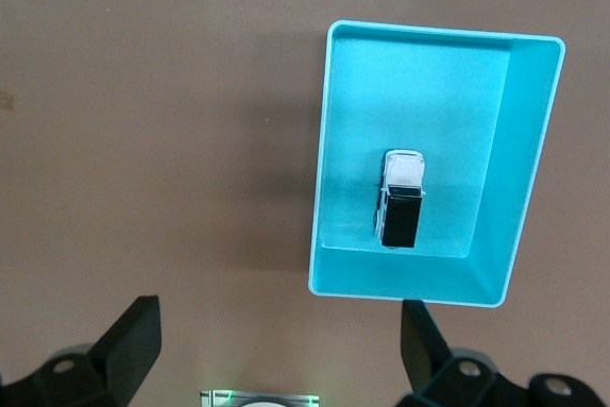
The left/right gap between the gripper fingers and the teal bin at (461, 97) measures 207 mm right.
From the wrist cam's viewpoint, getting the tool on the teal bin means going up.
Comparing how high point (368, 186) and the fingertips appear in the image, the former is higher.
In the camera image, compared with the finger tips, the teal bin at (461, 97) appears higher.
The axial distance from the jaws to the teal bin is 374 mm.
